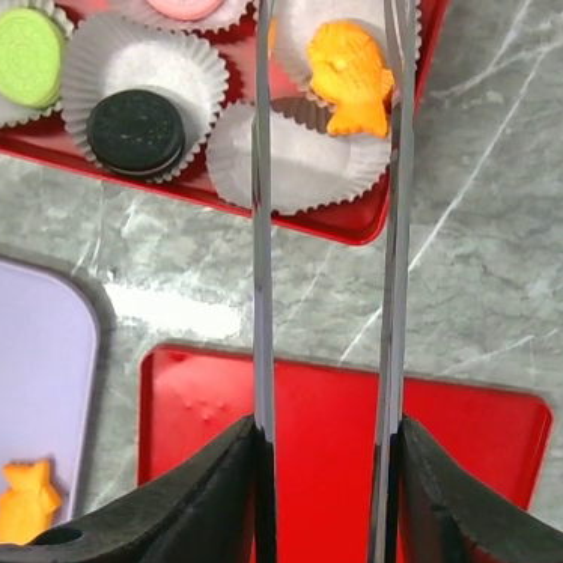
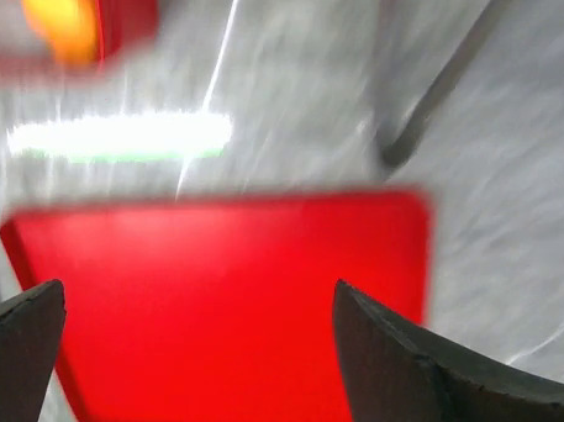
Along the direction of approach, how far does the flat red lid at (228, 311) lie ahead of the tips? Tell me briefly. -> Looks like 78mm.
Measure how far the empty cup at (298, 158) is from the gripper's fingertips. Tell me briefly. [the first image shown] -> 204mm from the fingertips.
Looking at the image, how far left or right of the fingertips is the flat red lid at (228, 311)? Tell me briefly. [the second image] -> Looks like 15mm to the right.
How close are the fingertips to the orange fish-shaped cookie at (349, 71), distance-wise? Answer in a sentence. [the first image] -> Distance is 197mm.
